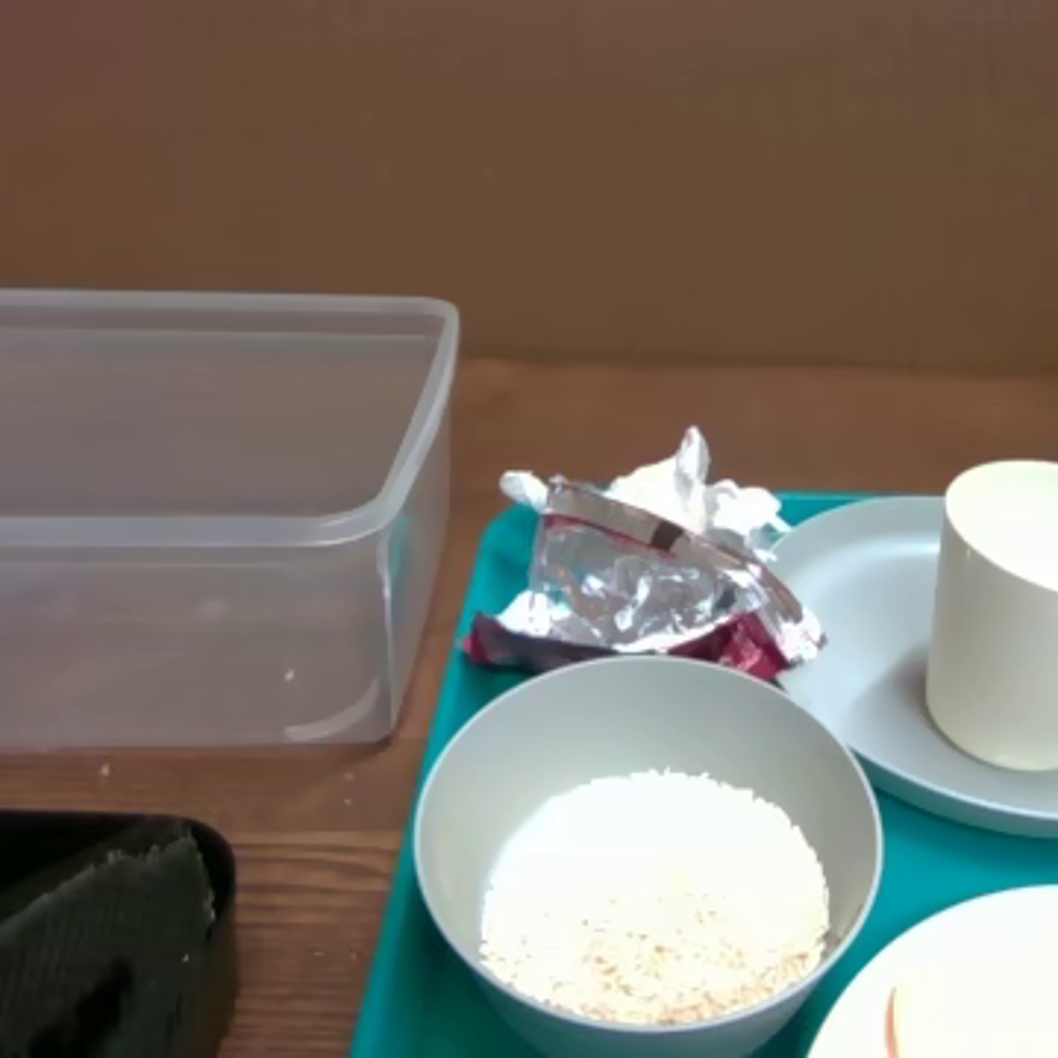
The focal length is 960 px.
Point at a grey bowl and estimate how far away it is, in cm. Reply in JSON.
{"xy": [621, 715], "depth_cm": 30.2}
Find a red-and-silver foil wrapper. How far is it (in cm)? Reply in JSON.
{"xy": [642, 589], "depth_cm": 34.3}
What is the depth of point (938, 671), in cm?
32.4
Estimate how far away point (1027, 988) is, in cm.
25.1
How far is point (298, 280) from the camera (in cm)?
59.5
